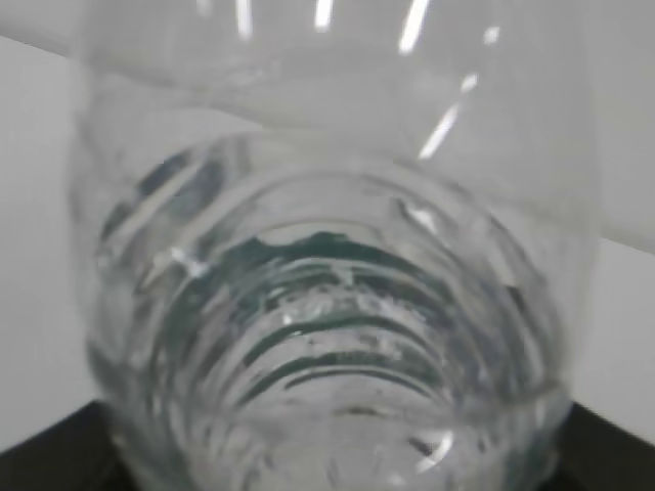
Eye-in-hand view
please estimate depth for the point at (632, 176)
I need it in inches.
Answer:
about 15.6 in
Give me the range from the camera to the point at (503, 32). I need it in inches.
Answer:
about 13.9 in
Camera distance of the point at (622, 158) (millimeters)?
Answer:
about 389 mm
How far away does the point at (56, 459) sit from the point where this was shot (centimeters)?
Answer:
about 6.3 cm
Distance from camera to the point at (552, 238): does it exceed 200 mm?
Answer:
yes
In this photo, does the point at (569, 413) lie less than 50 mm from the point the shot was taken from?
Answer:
no
